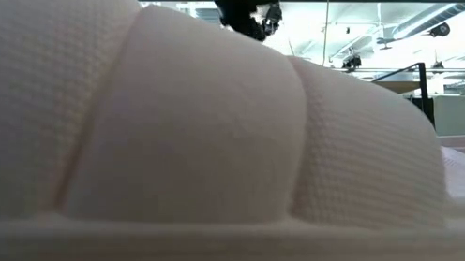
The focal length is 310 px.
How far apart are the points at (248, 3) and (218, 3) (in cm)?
5.3
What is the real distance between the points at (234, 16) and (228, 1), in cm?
3.3
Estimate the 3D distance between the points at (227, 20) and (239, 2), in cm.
3.9
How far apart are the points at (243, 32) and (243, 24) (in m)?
0.019
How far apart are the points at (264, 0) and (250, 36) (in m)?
0.083
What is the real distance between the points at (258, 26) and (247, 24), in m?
0.024
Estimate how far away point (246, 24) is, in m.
0.526
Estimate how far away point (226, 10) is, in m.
0.545
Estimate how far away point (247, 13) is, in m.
0.555
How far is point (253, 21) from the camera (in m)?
0.523
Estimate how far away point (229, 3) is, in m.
0.530
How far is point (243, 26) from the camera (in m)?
0.526
